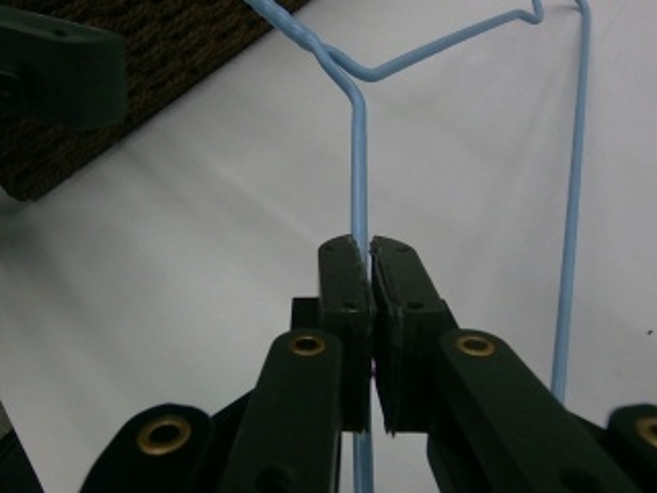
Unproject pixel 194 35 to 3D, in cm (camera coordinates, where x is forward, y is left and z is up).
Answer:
(27.1, 8.2, 12.9)

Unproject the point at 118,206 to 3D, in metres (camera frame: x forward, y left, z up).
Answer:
(0.258, 0.123, 0.023)

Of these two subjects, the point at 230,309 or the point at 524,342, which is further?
the point at 230,309

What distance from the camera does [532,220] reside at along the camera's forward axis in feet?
0.678

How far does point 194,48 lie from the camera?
0.276m

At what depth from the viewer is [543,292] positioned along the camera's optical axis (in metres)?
0.189

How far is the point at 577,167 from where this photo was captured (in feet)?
0.708

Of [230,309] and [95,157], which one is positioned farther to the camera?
[95,157]

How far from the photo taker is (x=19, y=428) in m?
0.202

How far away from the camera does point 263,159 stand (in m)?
0.256

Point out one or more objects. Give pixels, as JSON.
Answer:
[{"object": "wire", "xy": [360, 155]}]

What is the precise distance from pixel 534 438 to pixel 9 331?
0.863 feet

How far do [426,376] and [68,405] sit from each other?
0.644ft

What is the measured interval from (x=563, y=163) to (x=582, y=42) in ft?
0.294

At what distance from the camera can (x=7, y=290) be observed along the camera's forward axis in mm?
243

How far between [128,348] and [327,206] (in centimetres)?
12.0

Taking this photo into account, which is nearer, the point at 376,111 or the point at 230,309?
the point at 230,309

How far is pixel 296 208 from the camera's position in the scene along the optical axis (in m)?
0.234
